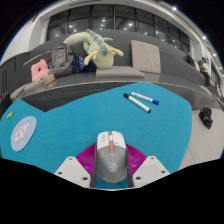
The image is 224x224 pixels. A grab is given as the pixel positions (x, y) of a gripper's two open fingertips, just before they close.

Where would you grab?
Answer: [[132, 105], [139, 101]]

